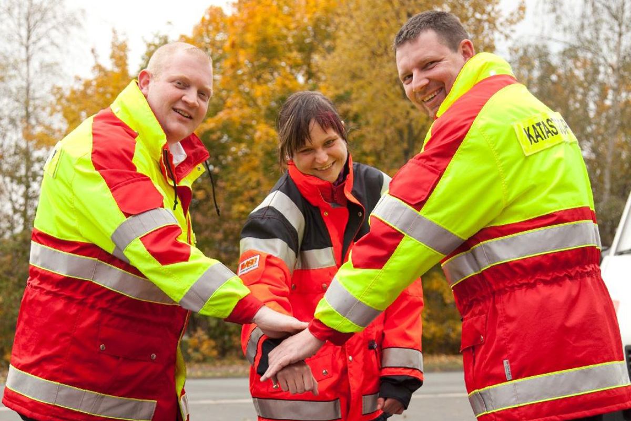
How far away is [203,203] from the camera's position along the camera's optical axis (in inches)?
715

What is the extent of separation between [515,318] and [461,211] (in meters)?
0.40

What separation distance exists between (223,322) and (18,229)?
19.2 feet

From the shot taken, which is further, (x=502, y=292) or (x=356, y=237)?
(x=356, y=237)

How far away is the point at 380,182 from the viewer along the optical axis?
4020mm

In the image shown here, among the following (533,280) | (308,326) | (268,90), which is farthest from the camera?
(268,90)

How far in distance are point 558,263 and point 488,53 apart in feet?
2.94

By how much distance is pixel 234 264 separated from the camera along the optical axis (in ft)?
59.6

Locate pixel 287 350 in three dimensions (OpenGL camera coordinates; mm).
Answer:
(-118, -589, -3516)

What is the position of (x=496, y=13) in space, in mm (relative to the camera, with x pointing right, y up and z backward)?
(3619, 3934, -16703)

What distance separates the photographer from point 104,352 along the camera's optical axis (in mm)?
3295

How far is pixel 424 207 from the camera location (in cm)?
293

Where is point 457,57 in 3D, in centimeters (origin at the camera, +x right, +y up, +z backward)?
(59, 64, -346)

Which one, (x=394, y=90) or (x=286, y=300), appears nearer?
(x=286, y=300)

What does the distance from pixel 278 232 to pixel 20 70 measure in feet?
76.5

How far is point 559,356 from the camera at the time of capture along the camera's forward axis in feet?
9.16

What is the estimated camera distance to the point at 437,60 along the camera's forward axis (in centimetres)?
346

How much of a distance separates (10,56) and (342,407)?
78.4 feet

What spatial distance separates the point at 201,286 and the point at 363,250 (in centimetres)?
69

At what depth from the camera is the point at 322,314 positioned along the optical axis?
10.6 ft

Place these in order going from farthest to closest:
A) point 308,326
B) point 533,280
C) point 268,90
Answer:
point 268,90 > point 308,326 > point 533,280

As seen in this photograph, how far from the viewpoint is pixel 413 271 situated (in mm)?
3025

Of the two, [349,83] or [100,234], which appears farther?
[349,83]
